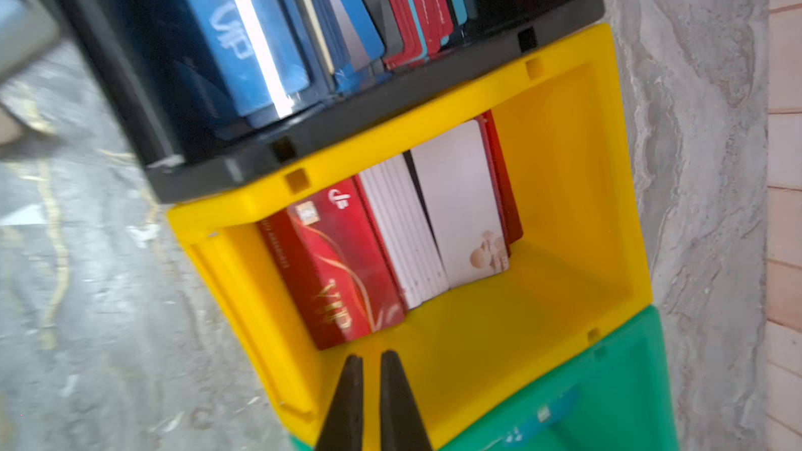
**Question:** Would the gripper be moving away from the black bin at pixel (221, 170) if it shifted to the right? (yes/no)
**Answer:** yes

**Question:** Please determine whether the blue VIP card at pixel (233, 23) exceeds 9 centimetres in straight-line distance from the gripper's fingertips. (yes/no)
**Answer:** yes

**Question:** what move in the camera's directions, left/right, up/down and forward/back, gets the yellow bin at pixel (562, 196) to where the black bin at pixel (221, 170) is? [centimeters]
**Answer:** 13.9 to the left, 1.0 up and 6.4 back

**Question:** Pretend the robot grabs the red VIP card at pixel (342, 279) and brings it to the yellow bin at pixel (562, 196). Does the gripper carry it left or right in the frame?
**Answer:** right

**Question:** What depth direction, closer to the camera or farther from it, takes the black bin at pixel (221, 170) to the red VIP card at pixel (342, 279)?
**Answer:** farther

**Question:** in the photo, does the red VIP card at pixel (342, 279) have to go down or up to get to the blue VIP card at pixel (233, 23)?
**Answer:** up

